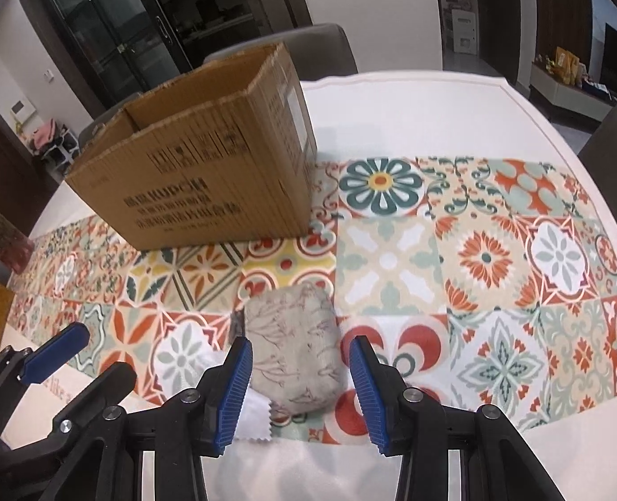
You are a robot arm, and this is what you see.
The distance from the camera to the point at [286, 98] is 20.4 cm.
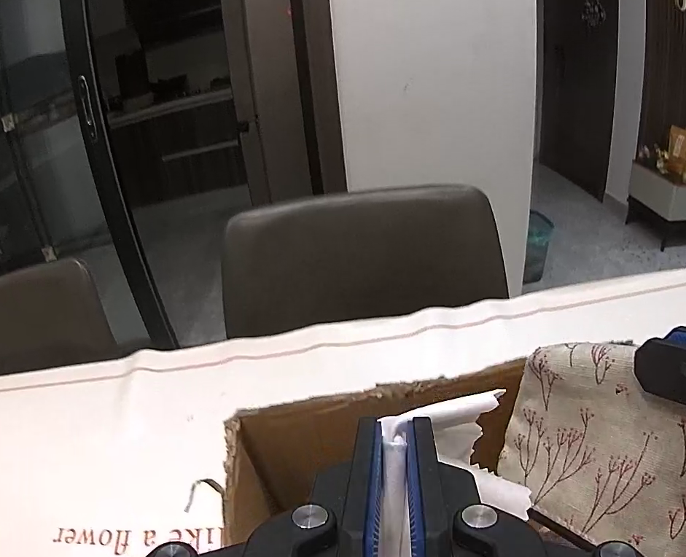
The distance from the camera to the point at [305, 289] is 57.3 cm.
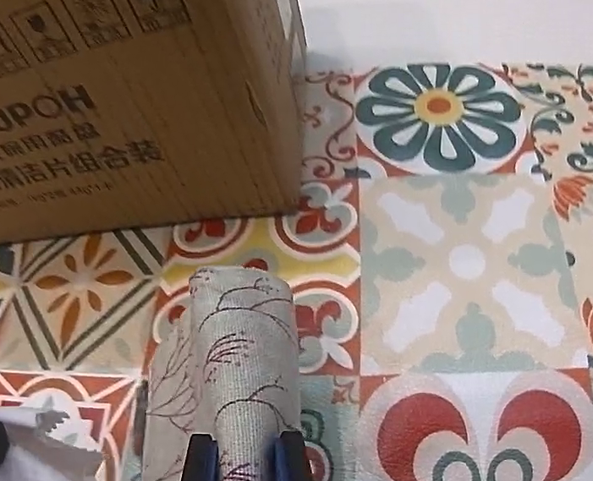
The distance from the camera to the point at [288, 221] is 24.1 cm.
